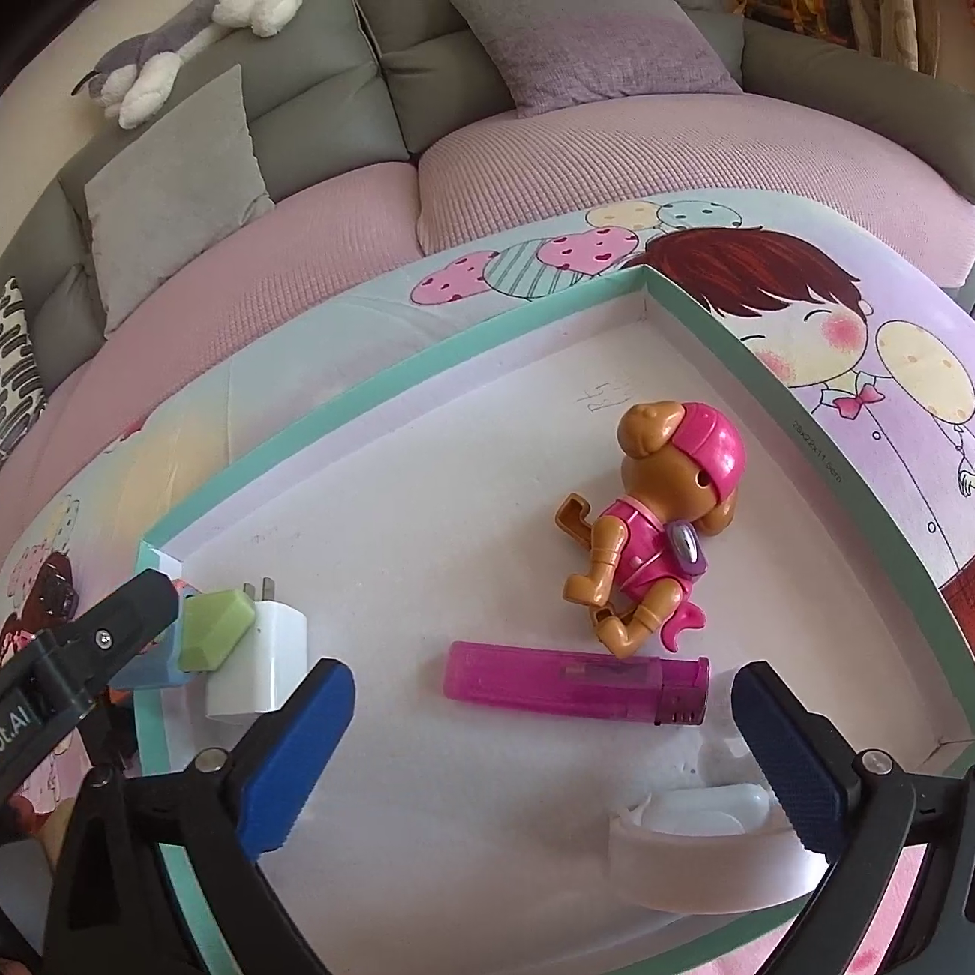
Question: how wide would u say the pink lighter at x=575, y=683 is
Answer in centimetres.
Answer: 1.9 centimetres

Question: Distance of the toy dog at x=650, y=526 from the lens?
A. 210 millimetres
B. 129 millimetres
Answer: B

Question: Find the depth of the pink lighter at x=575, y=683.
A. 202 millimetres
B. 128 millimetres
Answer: B

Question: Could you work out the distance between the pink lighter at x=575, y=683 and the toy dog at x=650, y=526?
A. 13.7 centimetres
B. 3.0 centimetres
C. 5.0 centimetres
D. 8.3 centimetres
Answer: C

